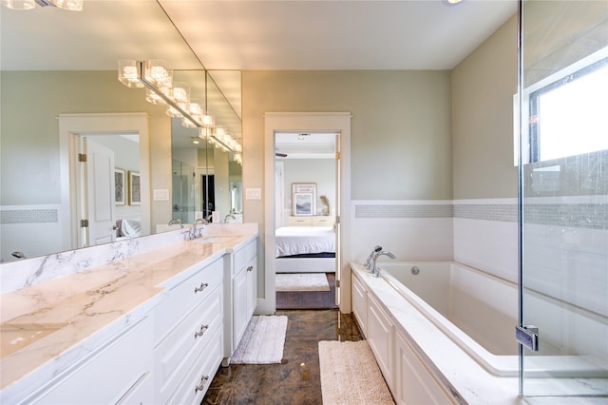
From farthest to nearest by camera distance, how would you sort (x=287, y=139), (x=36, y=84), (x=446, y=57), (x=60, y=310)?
(x=287, y=139) → (x=446, y=57) → (x=36, y=84) → (x=60, y=310)

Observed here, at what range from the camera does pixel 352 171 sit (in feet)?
8.57

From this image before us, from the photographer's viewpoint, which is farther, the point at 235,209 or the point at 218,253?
the point at 235,209

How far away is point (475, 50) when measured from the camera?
225 centimetres

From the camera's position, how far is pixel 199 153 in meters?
2.37

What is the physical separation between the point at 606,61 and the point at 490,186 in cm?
116

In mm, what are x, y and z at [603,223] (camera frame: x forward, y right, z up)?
(1107, 1380, -98)

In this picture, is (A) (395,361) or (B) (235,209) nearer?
(A) (395,361)

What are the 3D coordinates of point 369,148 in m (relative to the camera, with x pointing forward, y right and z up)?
(2.61, 0.71, 0.58)

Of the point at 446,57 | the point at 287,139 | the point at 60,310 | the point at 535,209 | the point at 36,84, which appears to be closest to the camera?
the point at 60,310

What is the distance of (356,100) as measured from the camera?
8.52 ft

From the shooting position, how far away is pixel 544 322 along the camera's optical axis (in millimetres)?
1161

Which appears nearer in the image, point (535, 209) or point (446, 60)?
point (535, 209)

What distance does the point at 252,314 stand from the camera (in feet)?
7.73

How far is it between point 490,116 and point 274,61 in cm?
207

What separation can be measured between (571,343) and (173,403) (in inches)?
72.7

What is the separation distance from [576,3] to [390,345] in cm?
211

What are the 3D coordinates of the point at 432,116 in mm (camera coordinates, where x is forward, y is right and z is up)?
(2623, 1403, 937)

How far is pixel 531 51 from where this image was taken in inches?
49.6

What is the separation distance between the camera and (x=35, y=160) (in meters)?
0.98

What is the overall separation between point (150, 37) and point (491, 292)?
3.23 m

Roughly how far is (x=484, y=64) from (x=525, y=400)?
2472 millimetres

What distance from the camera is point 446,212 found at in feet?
8.66
